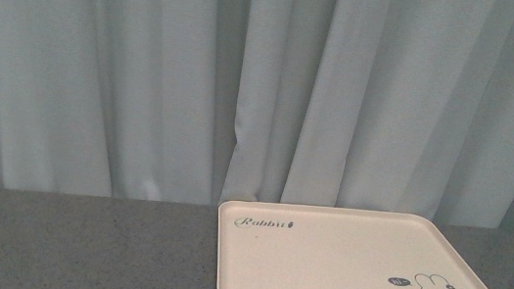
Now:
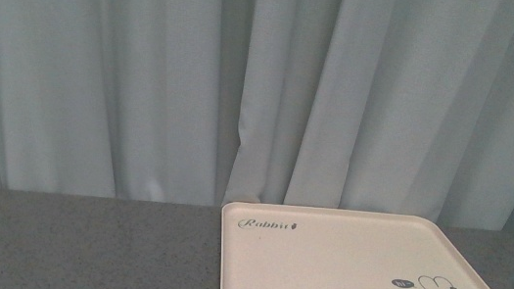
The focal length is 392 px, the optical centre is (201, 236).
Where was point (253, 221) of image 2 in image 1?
[249, 220]
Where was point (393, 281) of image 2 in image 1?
[389, 279]
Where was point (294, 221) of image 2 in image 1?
[290, 220]
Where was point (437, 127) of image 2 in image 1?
[433, 125]
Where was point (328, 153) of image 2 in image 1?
[324, 151]
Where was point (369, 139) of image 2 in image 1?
[365, 137]
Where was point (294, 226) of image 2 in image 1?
[290, 225]
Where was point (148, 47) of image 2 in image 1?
[143, 45]
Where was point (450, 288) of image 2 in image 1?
[447, 286]
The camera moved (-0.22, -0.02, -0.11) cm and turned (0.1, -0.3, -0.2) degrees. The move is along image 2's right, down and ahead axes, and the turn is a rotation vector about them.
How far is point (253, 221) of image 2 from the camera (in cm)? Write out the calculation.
Same point in image 1: (249, 220)
Lens distortion: small
Corrected for the turn = (249, 220) rotated by (-0.1, 0.3, 0.2) degrees = (251, 221)
Disparity in x = 251 − 253 = -2 px, too small to triangulate
Depth by eye ≈ 66.7 cm
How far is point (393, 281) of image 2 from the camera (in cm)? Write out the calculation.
Same point in image 1: (389, 279)
Lens distortion: small
Corrected for the turn = (389, 279) rotated by (-0.1, 0.3, 0.2) degrees = (391, 280)
Disparity in x = 391 − 393 = -2 px, too small to triangulate
Depth by eye ≈ 55.8 cm
